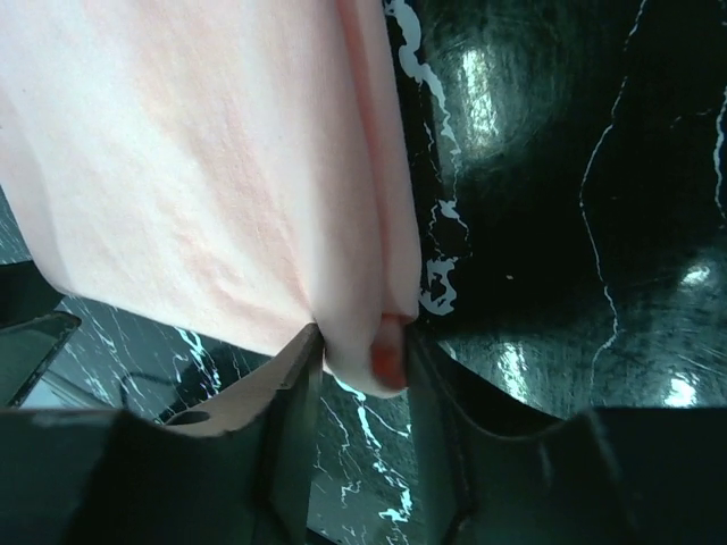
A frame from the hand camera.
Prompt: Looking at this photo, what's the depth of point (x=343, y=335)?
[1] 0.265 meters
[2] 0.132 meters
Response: 2

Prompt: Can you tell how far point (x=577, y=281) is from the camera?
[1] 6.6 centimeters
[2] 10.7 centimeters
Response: 2

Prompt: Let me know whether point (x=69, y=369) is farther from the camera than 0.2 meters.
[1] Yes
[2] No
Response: 1

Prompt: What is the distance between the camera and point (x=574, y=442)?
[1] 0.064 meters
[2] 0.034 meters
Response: 2

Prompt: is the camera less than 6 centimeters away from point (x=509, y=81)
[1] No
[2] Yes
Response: 1

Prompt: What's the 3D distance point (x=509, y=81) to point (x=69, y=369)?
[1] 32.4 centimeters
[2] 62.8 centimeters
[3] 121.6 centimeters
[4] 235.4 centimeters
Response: 2

